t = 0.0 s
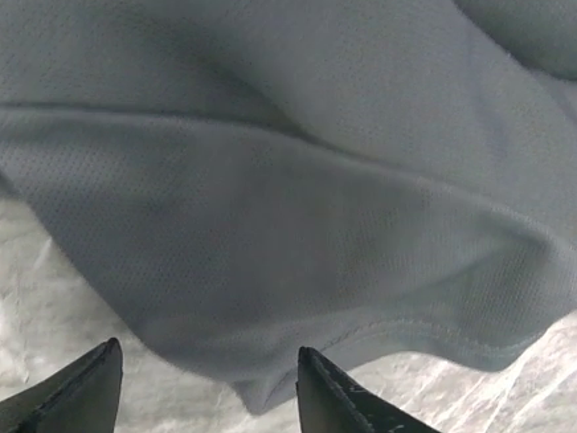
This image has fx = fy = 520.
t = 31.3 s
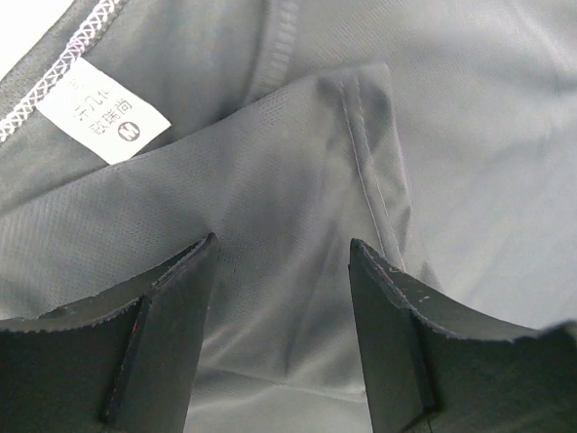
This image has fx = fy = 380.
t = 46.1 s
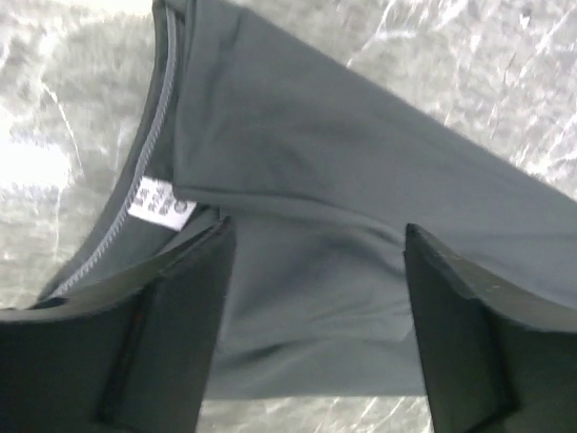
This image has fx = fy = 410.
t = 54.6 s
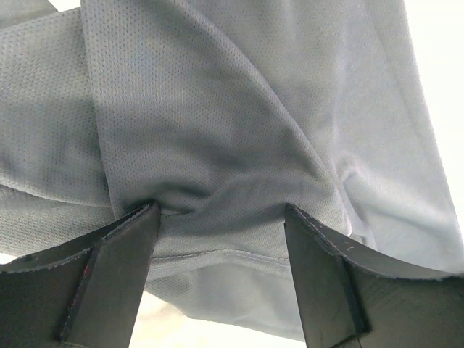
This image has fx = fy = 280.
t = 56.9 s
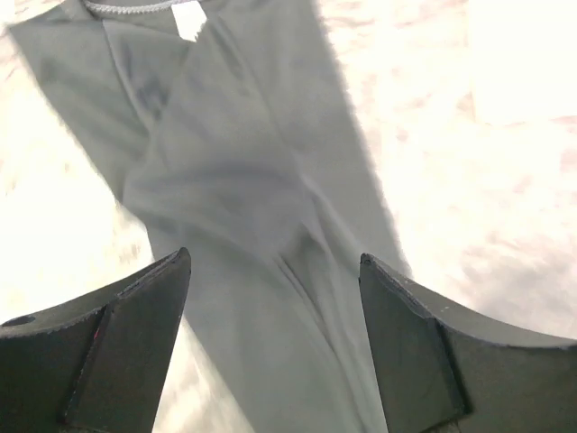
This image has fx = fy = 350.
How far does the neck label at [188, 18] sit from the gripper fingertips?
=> around 22.3 cm
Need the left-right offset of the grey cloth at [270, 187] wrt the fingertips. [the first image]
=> right 1.6 cm
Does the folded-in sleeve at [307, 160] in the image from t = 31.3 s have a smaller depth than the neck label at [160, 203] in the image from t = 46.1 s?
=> yes
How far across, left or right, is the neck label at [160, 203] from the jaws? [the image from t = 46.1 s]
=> left 8.7 cm
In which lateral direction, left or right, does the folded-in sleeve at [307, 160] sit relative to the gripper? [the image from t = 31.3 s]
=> right
